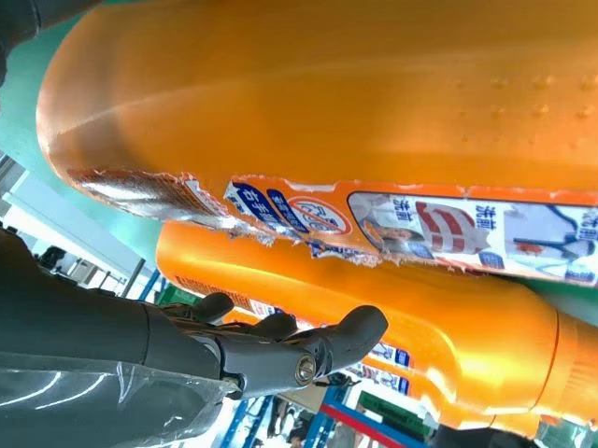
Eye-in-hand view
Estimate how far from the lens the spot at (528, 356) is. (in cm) 19.3 cm, roughly.
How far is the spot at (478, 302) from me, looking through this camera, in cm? Around 20.2 cm.
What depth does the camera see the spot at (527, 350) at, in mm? Its depth is about 194 mm.
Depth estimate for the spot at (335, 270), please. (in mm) Close to 224 mm.
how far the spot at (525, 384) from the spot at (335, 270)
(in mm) Roughly 105 mm.
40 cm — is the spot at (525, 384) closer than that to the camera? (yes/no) yes
